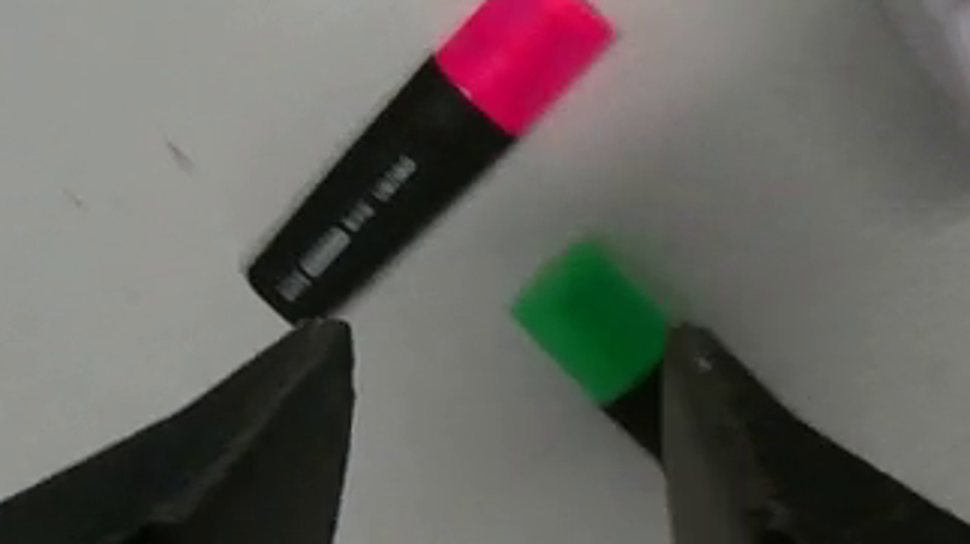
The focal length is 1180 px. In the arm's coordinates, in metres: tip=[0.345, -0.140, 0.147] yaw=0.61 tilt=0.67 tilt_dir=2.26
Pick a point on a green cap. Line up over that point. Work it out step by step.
Green cap: at (584, 311)
Where the gripper would land: (562, 165)
Offset right in the image ≈ 0.006 m
Offset up in the image ≈ -0.031 m
Image right, in the arm's axes = (cos(yaw), sin(yaw)) = (cos(0.61), sin(0.61)) = (0.820, 0.573)
Image up, in the arm's axes = (-sin(yaw), cos(yaw)) = (-0.573, 0.820)
Move = offset right × image right + offset up × image up = 0.006 × (0.820, 0.573) + (-0.031) × (-0.573, 0.820) = (0.023, -0.022) m
Target = tip + move = (0.345, -0.140) + (0.023, -0.022) = (0.368, -0.162) m
Length of the move = √(0.023² + (-0.022)²) = 0.032 m
Already lined up (within 0.02 m)? 0.032 ≥ 0.02, so no
